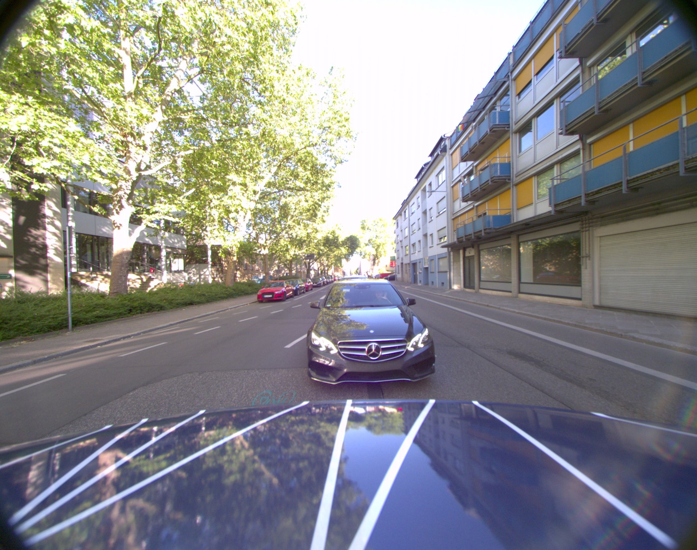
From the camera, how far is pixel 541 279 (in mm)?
16724

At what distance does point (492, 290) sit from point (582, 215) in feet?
23.2

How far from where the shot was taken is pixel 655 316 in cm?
710

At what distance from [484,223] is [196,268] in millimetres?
42882

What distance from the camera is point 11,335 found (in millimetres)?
6409

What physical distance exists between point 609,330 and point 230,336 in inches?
415

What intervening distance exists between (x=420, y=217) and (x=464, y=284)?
14319mm

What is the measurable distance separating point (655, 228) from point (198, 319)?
1609cm

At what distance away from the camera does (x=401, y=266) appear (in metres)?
44.3

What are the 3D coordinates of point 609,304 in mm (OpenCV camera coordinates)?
(8862, 919, 8364)

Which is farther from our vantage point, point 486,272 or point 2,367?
point 486,272

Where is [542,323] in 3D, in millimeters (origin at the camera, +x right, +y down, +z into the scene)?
(6383, 1513, 8103)

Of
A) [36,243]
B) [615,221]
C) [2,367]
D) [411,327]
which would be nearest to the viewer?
[411,327]

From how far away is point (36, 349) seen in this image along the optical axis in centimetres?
623

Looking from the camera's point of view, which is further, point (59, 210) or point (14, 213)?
point (59, 210)

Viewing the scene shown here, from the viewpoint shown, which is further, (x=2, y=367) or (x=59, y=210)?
(x=59, y=210)

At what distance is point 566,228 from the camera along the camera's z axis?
9937 mm

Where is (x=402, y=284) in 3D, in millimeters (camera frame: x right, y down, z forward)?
(7779, 1028, 36345)

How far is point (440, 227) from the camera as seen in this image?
78.0ft

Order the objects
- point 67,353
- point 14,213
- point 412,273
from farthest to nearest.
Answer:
point 412,273
point 14,213
point 67,353

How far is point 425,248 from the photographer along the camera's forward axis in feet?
97.5

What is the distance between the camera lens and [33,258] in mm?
12863

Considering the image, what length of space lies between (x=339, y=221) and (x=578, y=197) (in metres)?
31.4
